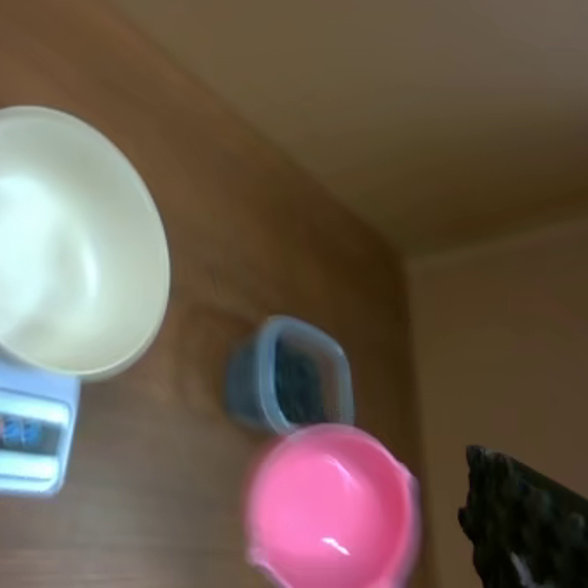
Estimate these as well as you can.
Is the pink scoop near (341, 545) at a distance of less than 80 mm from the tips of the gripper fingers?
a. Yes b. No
b. No
